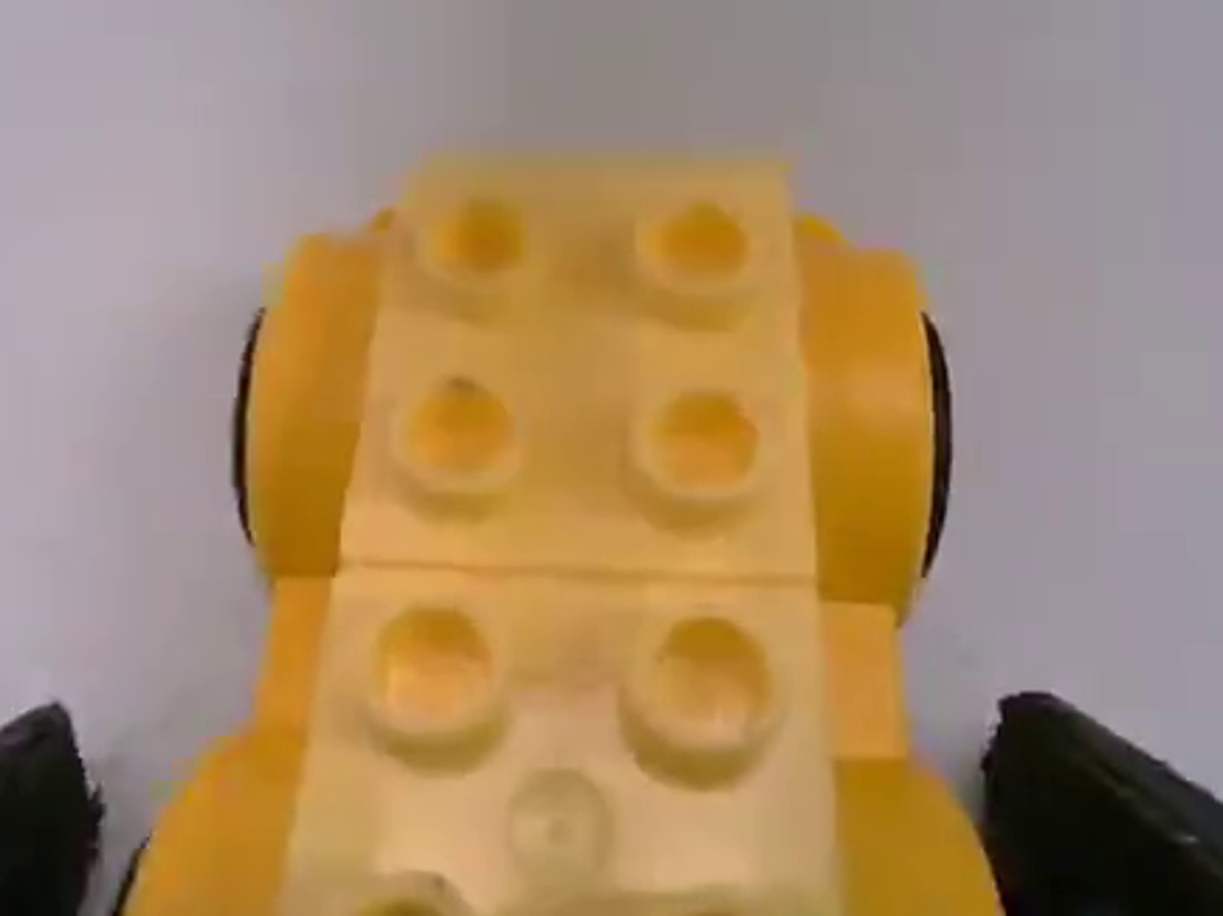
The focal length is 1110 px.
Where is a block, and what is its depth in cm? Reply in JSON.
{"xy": [562, 824], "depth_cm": 6.4}
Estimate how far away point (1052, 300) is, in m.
0.131
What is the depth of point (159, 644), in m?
0.112
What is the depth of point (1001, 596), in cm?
11.2
